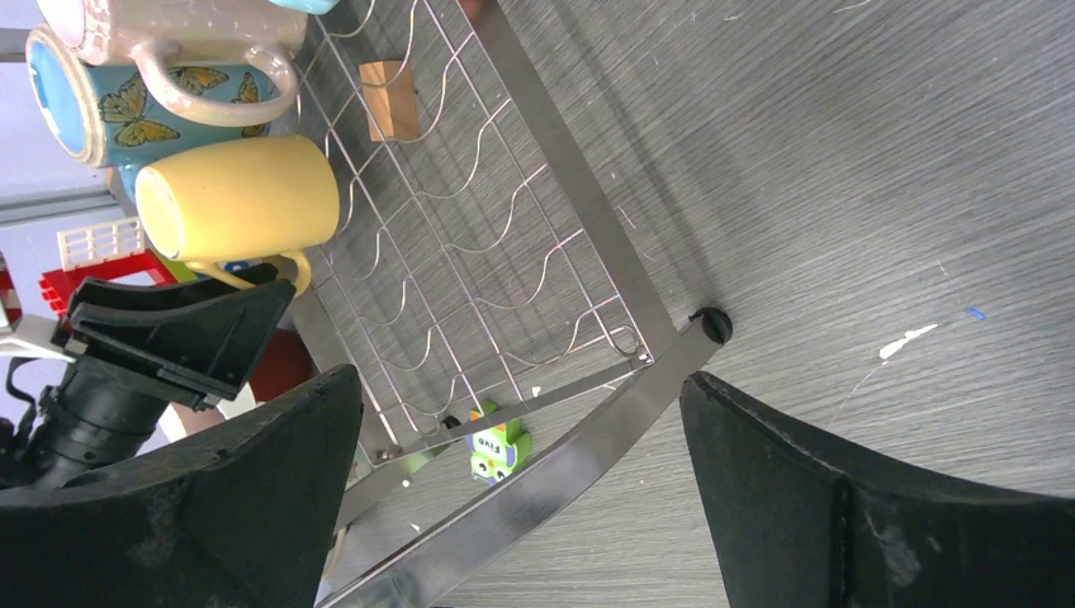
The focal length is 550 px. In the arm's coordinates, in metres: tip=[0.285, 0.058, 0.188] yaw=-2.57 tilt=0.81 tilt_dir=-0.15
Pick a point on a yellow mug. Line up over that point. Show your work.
Yellow mug: at (236, 199)
Going straight down, the gripper lands at: (737, 244)
Error right in the picture ≈ -0.271 m
Error up in the picture ≈ 0.011 m
Picture right, in the arm's axes = (cos(yaw), sin(yaw)) = (cos(-2.57), sin(-2.57)) = (-0.841, -0.541)
Picture up, in the arm's axes = (-sin(yaw), cos(yaw)) = (0.541, -0.841)
Move = error right * picture right + error up * picture up = -0.271 * (-0.841, -0.541) + 0.011 * (0.541, -0.841) = (0.234, 0.137) m
Target = tip + move = (0.285, 0.058) + (0.234, 0.137) = (0.519, 0.195) m
Length of the move = sqrt(0.234^2 + 0.137^2) = 0.271 m
Lined up to begin with (within 0.02 m)? 0.271 >= 0.02, so no
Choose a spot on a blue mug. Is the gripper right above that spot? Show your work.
Blue mug: at (113, 127)
Going straight down, the gripper lands at: (737, 244)
Error right in the picture ≈ -0.331 m
Error up in the picture ≈ 0.053 m
Picture right, in the arm's axes = (cos(yaw), sin(yaw)) = (cos(-2.57), sin(-2.57)) = (-0.841, -0.541)
Picture up, in the arm's axes = (-sin(yaw), cos(yaw)) = (0.541, -0.841)
Move = error right * picture right + error up * picture up = -0.331 * (-0.841, -0.541) + 0.053 * (0.541, -0.841) = (0.307, 0.134) m
Target = tip + move = (0.285, 0.058) + (0.307, 0.134) = (0.592, 0.192) m
Length of the move = sqrt(0.307^2 + 0.134^2) = 0.335 m
Lined up (within 0.02 m)? 0.335 >= 0.02, so no
